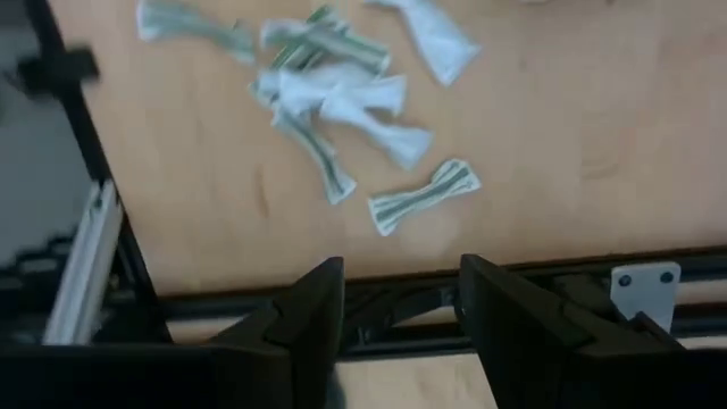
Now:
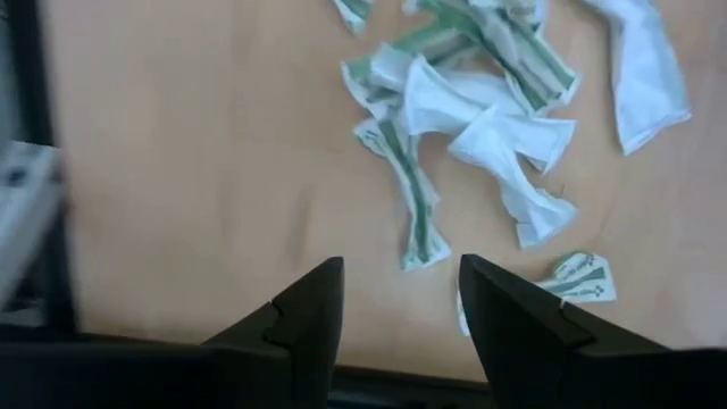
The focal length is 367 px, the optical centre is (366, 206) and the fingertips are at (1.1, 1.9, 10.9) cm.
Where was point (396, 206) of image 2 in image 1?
[311, 163]
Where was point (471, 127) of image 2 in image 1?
[326, 100]
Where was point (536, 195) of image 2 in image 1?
[391, 131]
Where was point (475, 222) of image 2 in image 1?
[366, 158]
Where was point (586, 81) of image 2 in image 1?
[401, 48]
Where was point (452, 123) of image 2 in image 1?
[315, 101]
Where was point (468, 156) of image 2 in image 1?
[332, 118]
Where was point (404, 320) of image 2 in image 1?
[347, 238]
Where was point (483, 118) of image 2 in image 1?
[333, 92]
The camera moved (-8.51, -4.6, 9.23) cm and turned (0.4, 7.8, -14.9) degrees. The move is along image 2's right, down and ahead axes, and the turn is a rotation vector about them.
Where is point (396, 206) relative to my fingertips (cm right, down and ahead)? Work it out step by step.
Same point in image 1: (311, 163)
Lens distortion: small
Corrected for the turn = (311, 163) rotated by (-0.4, -7.8, 14.9) degrees = (272, 145)
Parallax in x = 272 - 396 = -124 px
Pixels from centre = 272 - 366 = -94 px
Depth = (focal length × move right - pixels from centre × move ahead) / parallax = (367 × (-8.51) - (-94) × 9.23) / (-124) = (-3123.17 - (-867.62)) / (-124) = -2255.55 / (-124) = 18.2 cm
Right of the camera = (x - centre x) × depth / focal length = (396 - 366) × 18.2 / 367 = 1.5 cm
Down from the camera = (y - centre y) × depth / focal length = (206 - 206) × 18.2 / 367 = 0.0 cm
From the fingertips = (right, down, depth) - fingertips = (1.5, 0.0, 18.2) - (1.1, 1.9, 10.9) = (0.4, -1.9, 7.3) cm
Between the fingers? no
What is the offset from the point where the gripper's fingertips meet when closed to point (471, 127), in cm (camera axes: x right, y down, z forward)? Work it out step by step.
Same point in image 1: (326, 100)
Lens distortion: small
Corrected for the turn = (326, 100) rotated by (-0.4, -7.8, 14.9) degrees = (304, 87)
Parallax in x = 304 - 471 = -167 px
Pixels from centre = 304 - 366 = -62 px
Depth = (focal length × move right - pixels from centre × move ahead) / parallax = (367 × (-8.51) - (-62) × 9.23) / (-167) = (-3123.17 - (-572.26)) / (-167) = -2550.91 / (-167) = 15.3 cm
Right of the camera = (x - centre x) × depth / focal length = (471 - 366) × 15.3 / 367 = 4.4 cm
Down from the camera = (y - centre y) × depth / focal length = (127 - 206) × 15.3 / 367 = -3.3 cm
From the fingertips = (right, down, depth) - fingertips = (4.4, -3.3, 15.3) - (1.1, 1.9, 10.9) = (3.3, -5.2, 4.4) cm
Between the fingers? no
